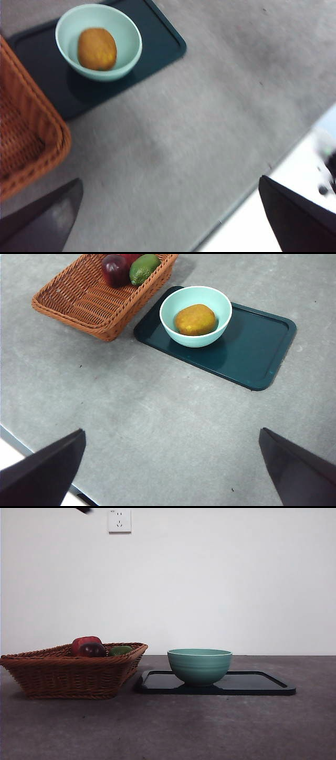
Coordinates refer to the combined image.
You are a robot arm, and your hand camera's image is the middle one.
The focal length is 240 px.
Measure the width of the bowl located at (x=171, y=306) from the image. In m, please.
0.116m
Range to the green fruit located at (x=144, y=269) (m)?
0.472m
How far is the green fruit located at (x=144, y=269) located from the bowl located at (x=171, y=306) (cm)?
11.1cm
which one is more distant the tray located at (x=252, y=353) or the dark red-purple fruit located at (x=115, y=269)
The dark red-purple fruit
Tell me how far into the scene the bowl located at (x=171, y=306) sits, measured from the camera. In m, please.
0.430m
